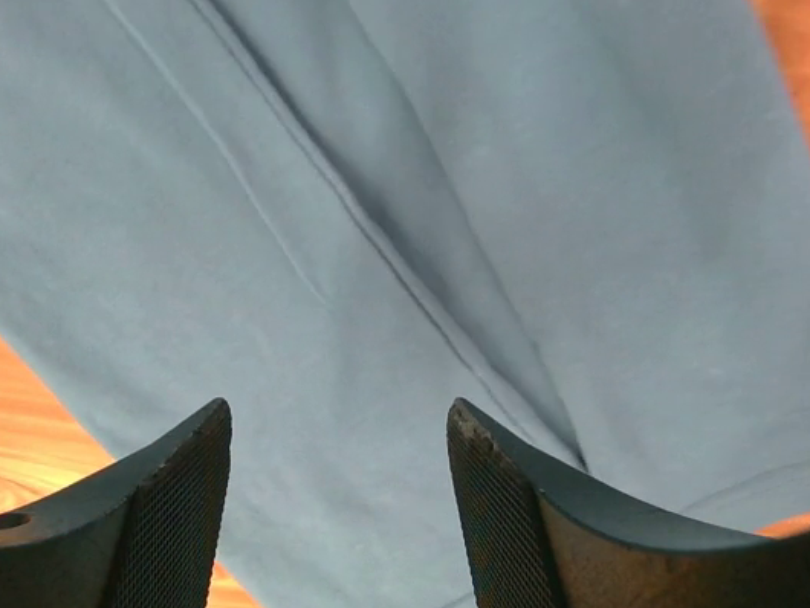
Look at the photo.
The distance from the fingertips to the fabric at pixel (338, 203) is 8.3 centimeters.
